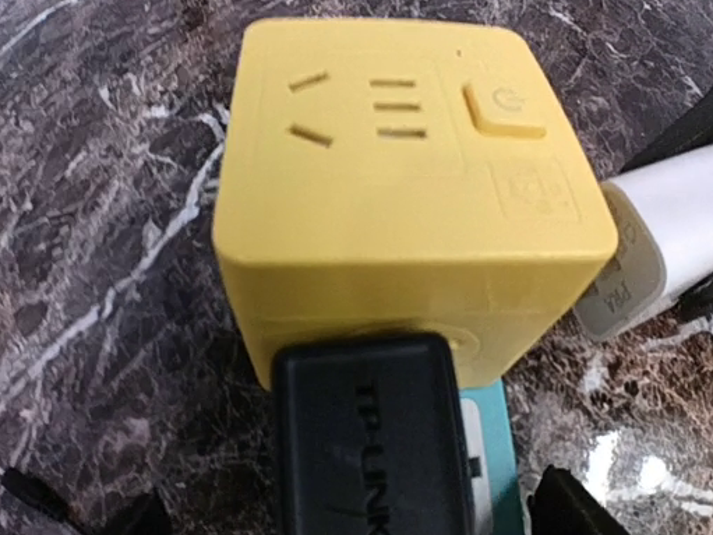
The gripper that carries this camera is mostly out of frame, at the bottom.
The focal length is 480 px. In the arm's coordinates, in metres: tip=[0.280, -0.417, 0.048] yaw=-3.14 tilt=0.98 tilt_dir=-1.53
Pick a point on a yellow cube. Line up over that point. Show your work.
Yellow cube: pixel (409, 186)
Spot straight below the gripper: (330, 520)
Offset right in the image: about 0.014 m
Offset up in the image: about 0.041 m
Image right, in the arm's axes = (cos(yaw), sin(yaw)) = (cos(-3.14), sin(-3.14)) = (-1.000, -0.002)
Image up, in the arm's axes = (-sin(yaw), cos(yaw)) = (0.002, -1.000)
Move = offset right * image right + offset up * image up = 0.014 * (-1.000, -0.002) + 0.041 * (0.002, -1.000) = (-0.014, -0.041) m
Target = tip + move = (0.280, -0.417) + (-0.014, -0.041) = (0.266, -0.458) m
Length of the move = sqrt((-0.014)^2 + (-0.041)^2) = 0.043 m
Lined up before the move (within 0.02 m)? 0.043 >= 0.02, so no
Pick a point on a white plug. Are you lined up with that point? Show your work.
White plug: pixel (688, 211)
Spot straight below the gripper: (330, 520)
Offset right in the image: about 0.074 m
Offset up in the image: about 0.044 m
Image right, in the arm's axes = (cos(yaw), sin(yaw)) = (cos(-3.14), sin(-3.14)) = (-1.000, -0.002)
Image up, in the arm's axes = (-sin(yaw), cos(yaw)) = (0.002, -1.000)
Move = offset right * image right + offset up * image up = 0.074 * (-1.000, -0.002) + 0.044 * (0.002, -1.000) = (-0.074, -0.044) m
Target = tip + move = (0.280, -0.417) + (-0.074, -0.044) = (0.206, -0.461) m
Length of the move = sqrt((-0.074)^2 + (-0.044)^2) = 0.086 m
Lined up (within 0.02 m)? 0.086 >= 0.02, so no
